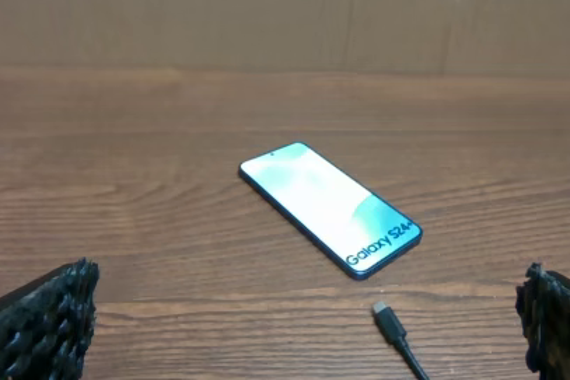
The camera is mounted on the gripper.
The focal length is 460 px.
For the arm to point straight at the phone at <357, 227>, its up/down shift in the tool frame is 15.0 centimeters down.
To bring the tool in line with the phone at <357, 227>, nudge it right.
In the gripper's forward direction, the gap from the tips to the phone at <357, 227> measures 21.0 centimeters.
